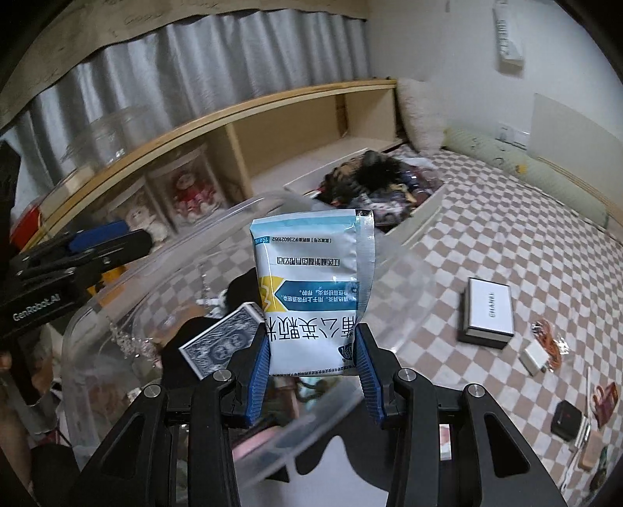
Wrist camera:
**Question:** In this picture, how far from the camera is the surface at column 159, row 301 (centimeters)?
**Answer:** 35.9

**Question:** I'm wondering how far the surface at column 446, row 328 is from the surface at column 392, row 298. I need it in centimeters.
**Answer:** 11.0

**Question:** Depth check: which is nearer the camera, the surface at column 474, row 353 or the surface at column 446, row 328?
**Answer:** surface at column 474, row 353

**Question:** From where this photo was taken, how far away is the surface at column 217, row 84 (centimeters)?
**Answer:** 56.4

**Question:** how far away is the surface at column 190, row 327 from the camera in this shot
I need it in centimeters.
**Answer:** 21.8

